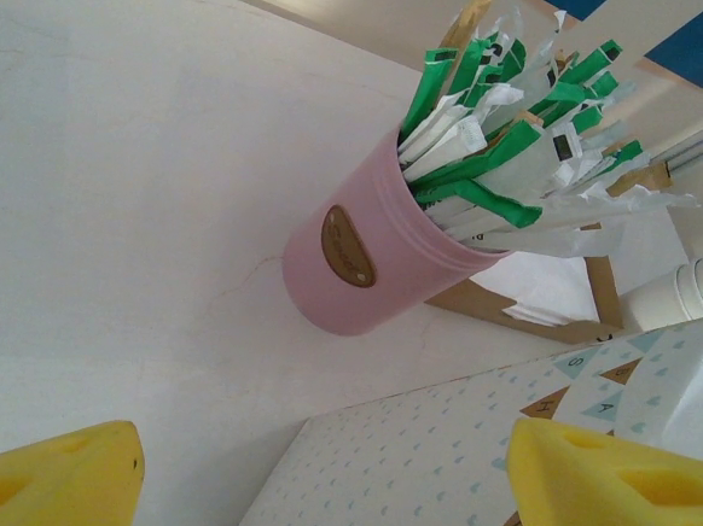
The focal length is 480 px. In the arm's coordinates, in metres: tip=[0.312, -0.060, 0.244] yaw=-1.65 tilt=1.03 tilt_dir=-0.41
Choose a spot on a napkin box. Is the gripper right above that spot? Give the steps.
Napkin box: pixel (534, 305)
Where the gripper would land: (140, 497)
Offset right in the image ≈ 0.318 m
Offset up in the image ≈ 0.163 m
Image right, in the arm's axes = (cos(yaw), sin(yaw)) = (cos(-1.65), sin(-1.65)) = (-0.079, -0.997)
Image up, in the arm's axes = (-sin(yaw), cos(yaw)) = (0.997, -0.079)
Move = offset right × image right + offset up × image up = 0.318 × (-0.079, -0.997) + 0.163 × (0.997, -0.079) = (0.137, -0.330) m
Goal = tip + move = (0.312, -0.060) + (0.137, -0.330) = (0.449, -0.390) m
Distance to move = √(0.137² + (-0.330)²) = 0.357 m
Lined up (within 0.02 m)? 0.357 ≥ 0.02, so no
